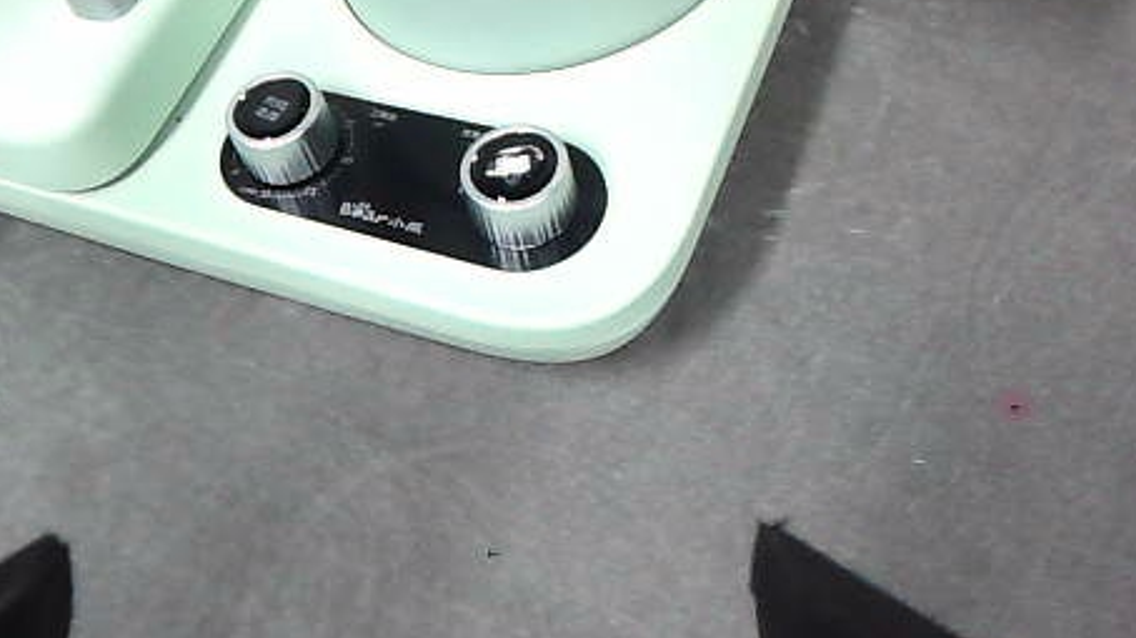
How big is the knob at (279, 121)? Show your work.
Actual size ≈ 3.6 cm
Endpoints: (259, 81), (307, 177)
Size in pixels = √((307 - 259)² + (177 - 81)²) = 107 px
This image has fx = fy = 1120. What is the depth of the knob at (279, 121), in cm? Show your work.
Depth = focal length · actual size / size in pixels = 1120 · 3.6 / 107 = 37.7 cm
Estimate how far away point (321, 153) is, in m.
0.367
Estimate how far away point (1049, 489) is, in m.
0.323
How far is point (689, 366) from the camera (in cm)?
36.7
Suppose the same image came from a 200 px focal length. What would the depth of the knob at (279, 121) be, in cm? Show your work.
Depth = focal length · actual size / size in pixels = 200 · 3.6 / 107 = 6.7 cm
